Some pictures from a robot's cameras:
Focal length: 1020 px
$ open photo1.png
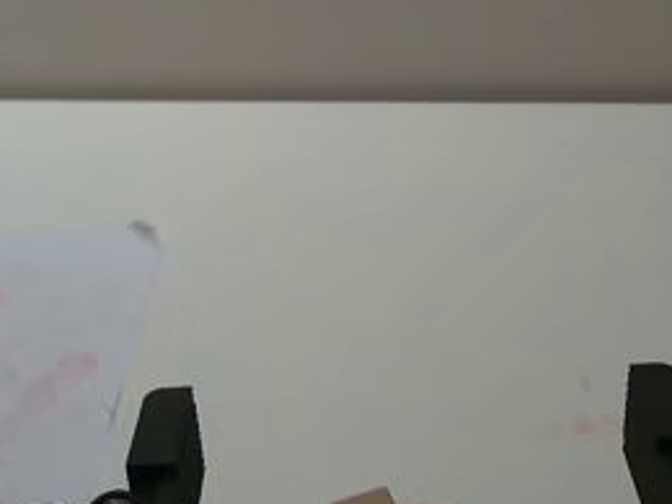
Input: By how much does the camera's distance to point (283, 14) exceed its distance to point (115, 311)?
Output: 0.057 m.
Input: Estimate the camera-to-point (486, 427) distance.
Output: 0.332 m.
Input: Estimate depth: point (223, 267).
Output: 0.386 m.
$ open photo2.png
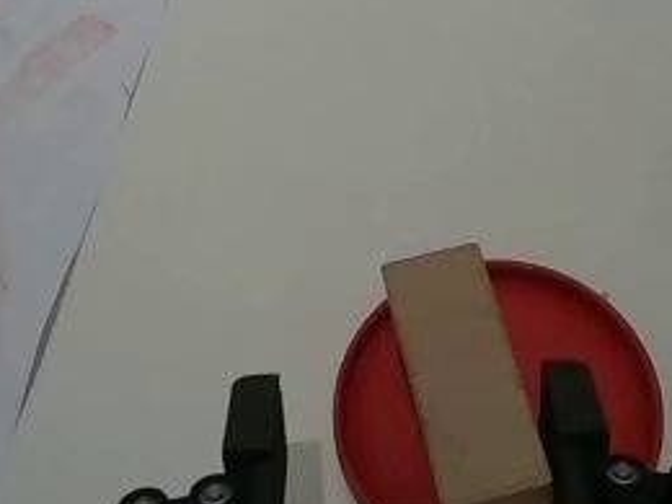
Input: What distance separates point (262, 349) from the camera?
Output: 0.225 m.
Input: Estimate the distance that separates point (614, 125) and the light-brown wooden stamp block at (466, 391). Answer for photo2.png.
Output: 0.102 m.
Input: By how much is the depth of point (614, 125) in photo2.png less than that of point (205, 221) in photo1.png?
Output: 0.157 m.
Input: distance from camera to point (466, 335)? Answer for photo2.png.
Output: 0.178 m.
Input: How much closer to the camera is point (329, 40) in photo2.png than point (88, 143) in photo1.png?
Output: 0.178 m.
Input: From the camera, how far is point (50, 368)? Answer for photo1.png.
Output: 0.361 m.
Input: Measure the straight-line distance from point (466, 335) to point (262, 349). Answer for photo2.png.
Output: 0.061 m.
